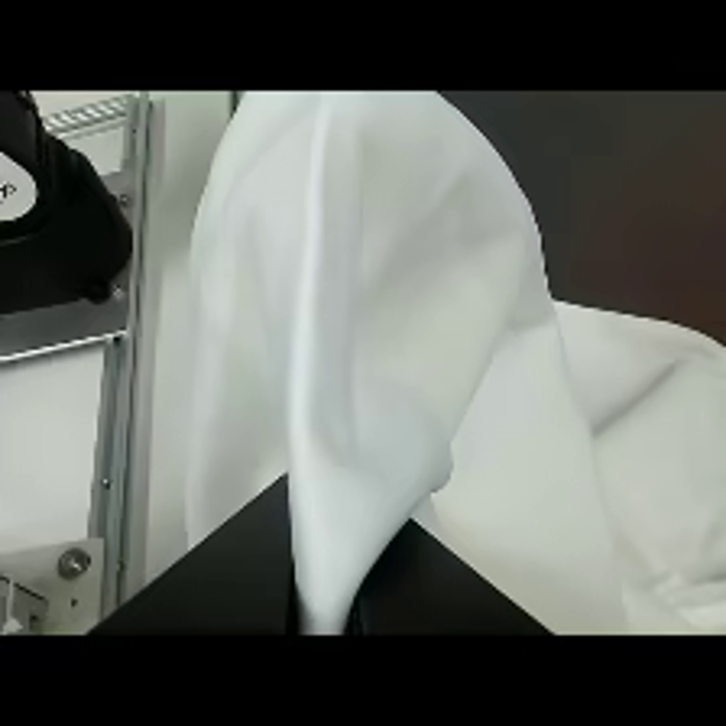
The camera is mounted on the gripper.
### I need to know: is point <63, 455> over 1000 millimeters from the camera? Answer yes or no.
no

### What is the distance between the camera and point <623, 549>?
409 millimeters

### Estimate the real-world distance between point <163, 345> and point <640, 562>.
361 millimeters

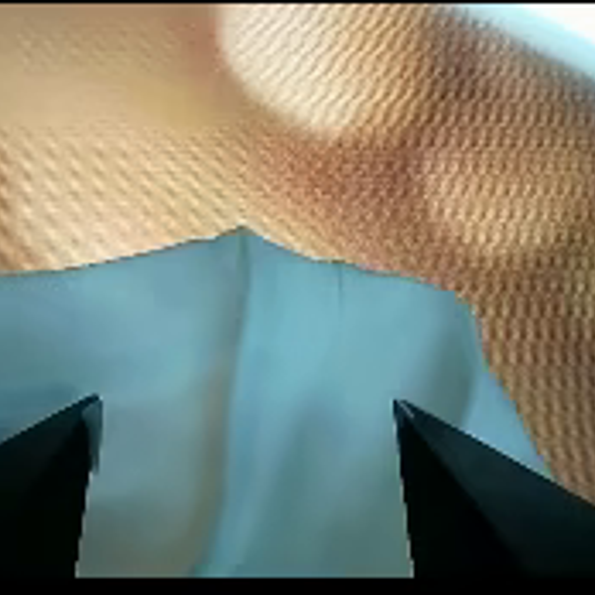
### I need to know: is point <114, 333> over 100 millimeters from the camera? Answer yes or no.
yes

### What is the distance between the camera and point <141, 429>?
211 millimeters

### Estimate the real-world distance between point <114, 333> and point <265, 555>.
74 millimeters

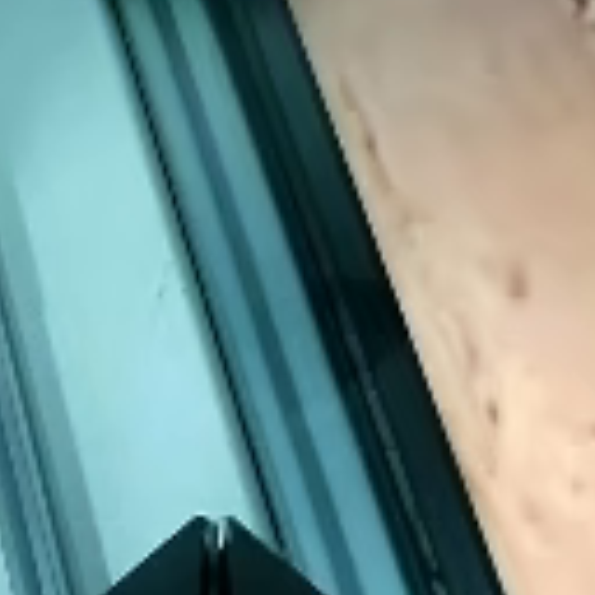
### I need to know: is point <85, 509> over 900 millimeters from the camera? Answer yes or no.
no

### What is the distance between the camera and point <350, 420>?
384 millimeters

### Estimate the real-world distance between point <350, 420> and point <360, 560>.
50 millimeters

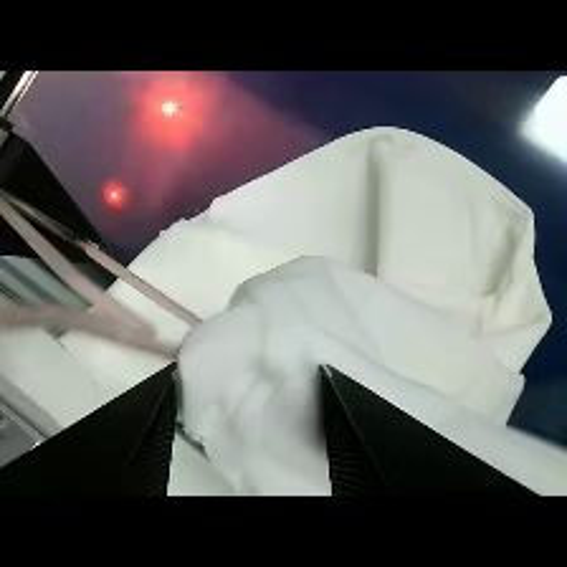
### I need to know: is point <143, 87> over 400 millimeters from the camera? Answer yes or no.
yes

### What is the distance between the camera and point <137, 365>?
526 millimeters

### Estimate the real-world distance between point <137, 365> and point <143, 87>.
248 millimeters

